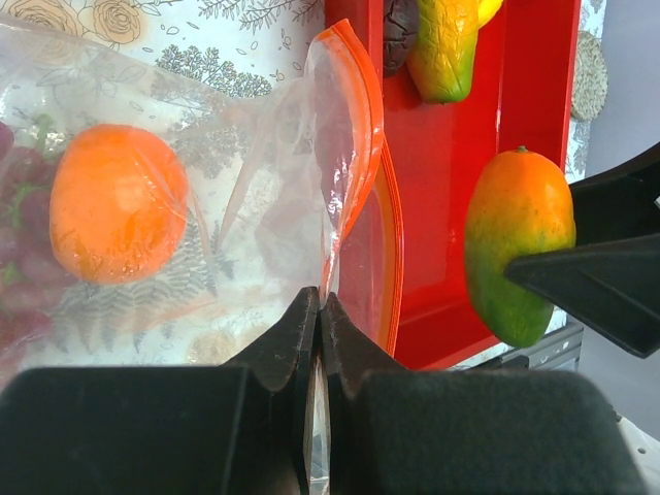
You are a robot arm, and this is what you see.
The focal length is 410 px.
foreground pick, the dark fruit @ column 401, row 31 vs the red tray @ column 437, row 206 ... The dark fruit.
